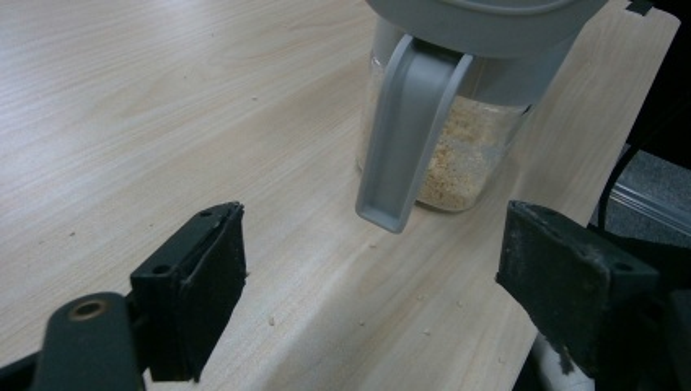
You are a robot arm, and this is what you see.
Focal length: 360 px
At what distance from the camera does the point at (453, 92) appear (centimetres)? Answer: Somewhere near 10.8 centimetres.
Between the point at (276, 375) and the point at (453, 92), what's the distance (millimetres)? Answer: They're about 115 millimetres apart.
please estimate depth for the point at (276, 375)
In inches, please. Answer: It's roughly 5.1 inches from the lens.
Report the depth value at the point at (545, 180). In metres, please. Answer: 0.208 metres, roughly.
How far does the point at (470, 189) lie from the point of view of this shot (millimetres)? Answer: It's 171 millimetres away.
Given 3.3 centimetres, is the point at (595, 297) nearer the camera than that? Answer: no
